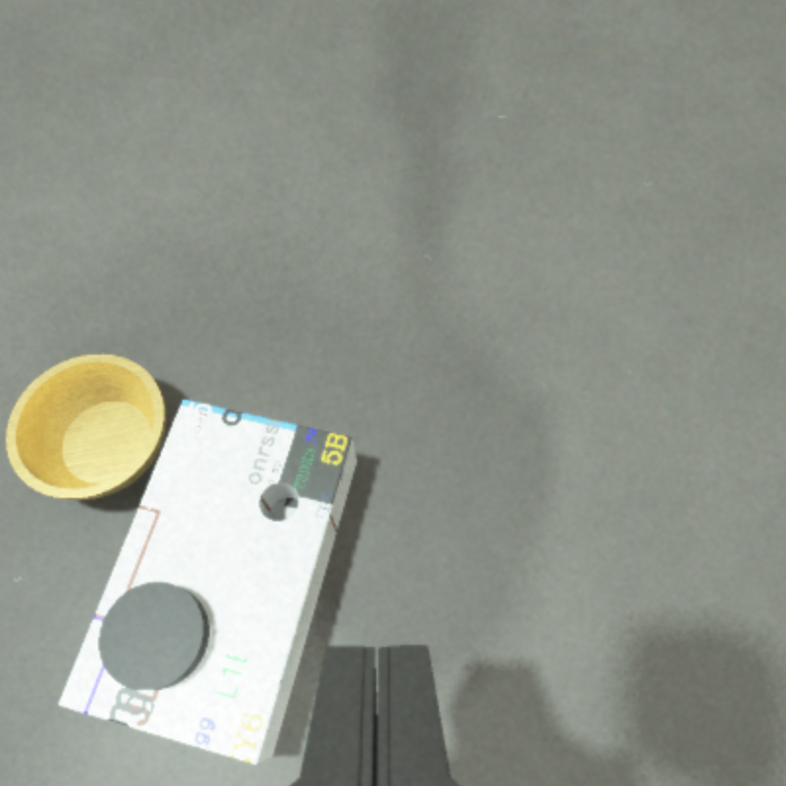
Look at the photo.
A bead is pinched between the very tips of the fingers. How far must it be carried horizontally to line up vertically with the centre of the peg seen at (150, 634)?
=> 2.5in
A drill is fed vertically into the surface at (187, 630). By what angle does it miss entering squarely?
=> 0°
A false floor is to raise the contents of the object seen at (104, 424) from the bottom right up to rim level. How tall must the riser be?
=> 0.6in
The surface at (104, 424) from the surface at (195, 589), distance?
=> 3.1in
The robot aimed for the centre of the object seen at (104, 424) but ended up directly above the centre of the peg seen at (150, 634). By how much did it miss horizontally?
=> 3.0in
